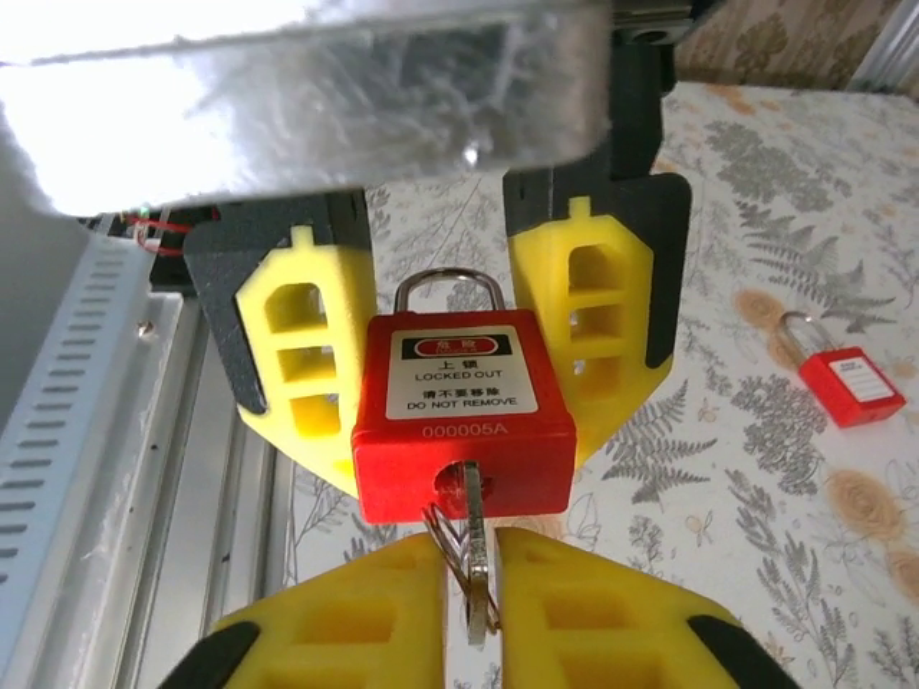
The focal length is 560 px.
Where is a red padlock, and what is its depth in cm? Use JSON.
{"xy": [467, 416], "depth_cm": 9.8}
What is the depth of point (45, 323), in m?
0.324
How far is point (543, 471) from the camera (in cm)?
9.7
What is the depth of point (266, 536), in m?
0.261
